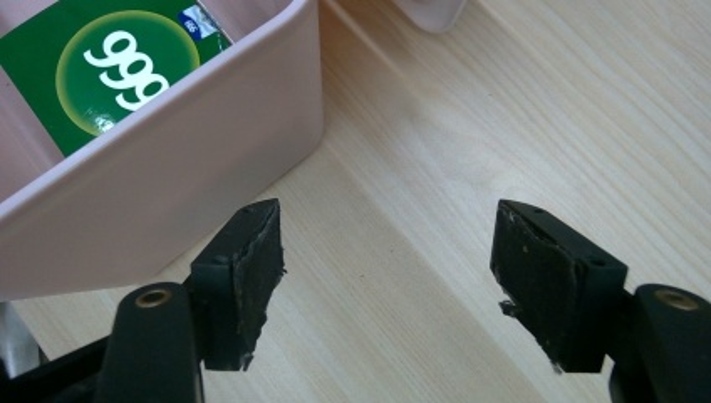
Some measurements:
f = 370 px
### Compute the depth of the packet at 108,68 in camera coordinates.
roughly 5.5 in

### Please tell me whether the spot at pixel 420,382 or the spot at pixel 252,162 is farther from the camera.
the spot at pixel 420,382

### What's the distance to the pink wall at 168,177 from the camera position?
roughly 4.7 in

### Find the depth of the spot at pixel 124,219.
roughly 4.8 in

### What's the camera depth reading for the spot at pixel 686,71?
roughly 9.3 in

